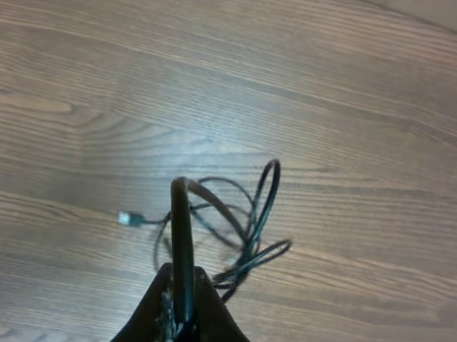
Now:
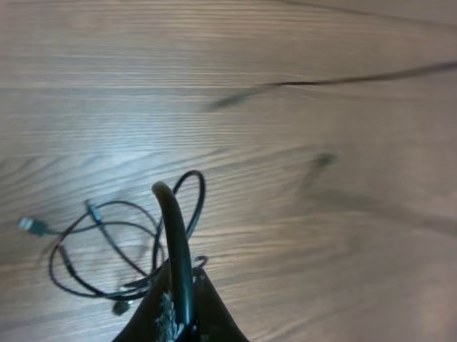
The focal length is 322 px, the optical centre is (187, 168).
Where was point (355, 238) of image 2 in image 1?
[449, 310]
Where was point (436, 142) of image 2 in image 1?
out of view
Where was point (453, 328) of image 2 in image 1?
out of view
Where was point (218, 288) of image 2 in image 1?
[282, 305]
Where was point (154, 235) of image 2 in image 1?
[237, 231]
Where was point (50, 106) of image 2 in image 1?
[179, 81]
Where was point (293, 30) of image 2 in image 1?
[448, 62]
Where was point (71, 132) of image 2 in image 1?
[190, 110]
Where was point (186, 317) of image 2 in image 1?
on the gripper
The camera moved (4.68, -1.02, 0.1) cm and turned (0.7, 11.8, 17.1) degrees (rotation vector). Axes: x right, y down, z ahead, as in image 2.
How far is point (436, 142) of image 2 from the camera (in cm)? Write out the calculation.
Same point in image 1: out of view, so can't triangulate
Depth by eye ≈ 67.2 cm
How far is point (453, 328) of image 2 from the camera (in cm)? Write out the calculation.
Same point in image 1: out of view, so can't triangulate
Depth by eye ≈ 63.6 cm
